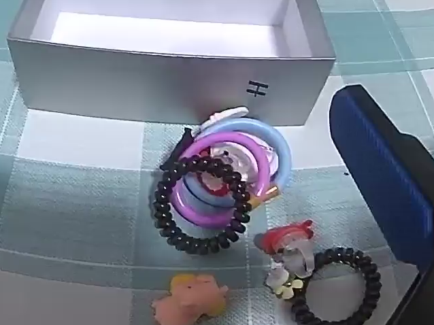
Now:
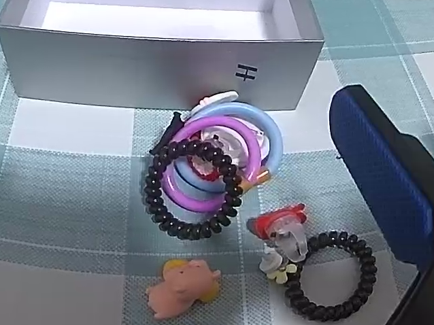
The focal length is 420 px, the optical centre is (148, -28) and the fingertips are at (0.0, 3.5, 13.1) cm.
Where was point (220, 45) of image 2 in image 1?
[232, 62]
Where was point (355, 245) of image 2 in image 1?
[360, 261]
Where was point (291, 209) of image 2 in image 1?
[298, 225]
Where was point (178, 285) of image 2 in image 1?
[185, 300]
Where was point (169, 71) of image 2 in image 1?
[180, 86]
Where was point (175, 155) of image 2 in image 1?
[185, 170]
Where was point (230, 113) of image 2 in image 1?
[240, 129]
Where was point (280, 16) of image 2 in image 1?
[291, 31]
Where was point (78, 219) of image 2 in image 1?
[86, 232]
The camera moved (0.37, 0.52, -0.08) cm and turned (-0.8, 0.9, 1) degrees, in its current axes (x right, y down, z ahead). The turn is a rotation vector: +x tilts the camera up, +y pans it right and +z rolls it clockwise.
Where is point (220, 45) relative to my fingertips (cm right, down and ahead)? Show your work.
Match in image 1: (232, 62)
Lens distortion: small
With the camera's turn undone = (232, 62) rotated by (0.8, -0.9, -1) degrees = (226, 54)
Disparity in y = 54 − 45 = 9 px, too small to triangulate
Depth ≈ 21.2 cm
Right of the camera = (x − centre x) × depth ÷ focal length = (220 − 148) × 21.2 ÷ 420 = 3.6 cm
Down from the camera = (y − centre y) × depth ÷ focal length = (45 − (-28)) × 21.2 ÷ 420 = 3.7 cm
Offset = (right, down, depth) − fingertips = (3.6, 3.7, 21.2) − (0.0, 3.5, 13.1) = (3.6, 0.2, 8.1) cm
Would the fingertips close on that exact spot? no
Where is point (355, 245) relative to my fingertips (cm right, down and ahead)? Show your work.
Match in image 1: (360, 261)
Lens distortion: too large to triangulate
Depth ≈ 16.3 cm
Right of the camera ≈ 10.7 cm
Down from the camera ≈ 14.0 cm
Offset = (right, down, depth) − fingertips = (10.7, 14.0, 16.3) − (0.0, 3.5, 13.1) = (10.7, 10.5, 3.2) cm
Would the fingertips close on that exact spot? no
